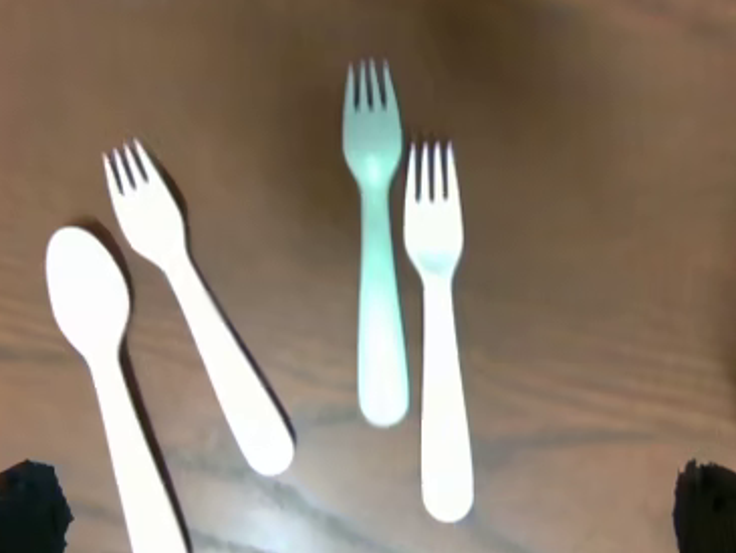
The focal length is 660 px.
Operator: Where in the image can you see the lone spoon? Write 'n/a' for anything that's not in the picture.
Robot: <115, 406>
